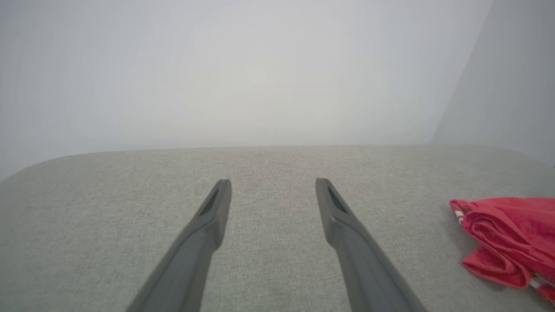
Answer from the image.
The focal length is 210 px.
[request] Estimate how far from the lens the garment located at column 507, row 234 is. Report lengths in millimetres.
[reply] 187 millimeters
[request] Give me the direct distance from the garment located at column 507, row 234 to the point at column 197, row 285. Report lengths in millimetres.
[reply] 271 millimeters
[request] Can you tell how far the point at column 492, row 82 is from the camera in millimetres?
[reply] 609 millimeters
[request] farther from camera: the point at column 369, row 153 or the point at column 349, row 170?
[reply] the point at column 369, row 153
[request] Out of the point at column 197, row 285 and the point at column 254, row 274, which one is the farther away?
[reply] the point at column 254, row 274
[request] What is the depth value of the point at column 98, row 292 in millimetres?
[reply] 160 millimeters
[request] How far into the scene is the point at column 97, row 166, counting from the camera in millimetres?
[reply] 320 millimeters
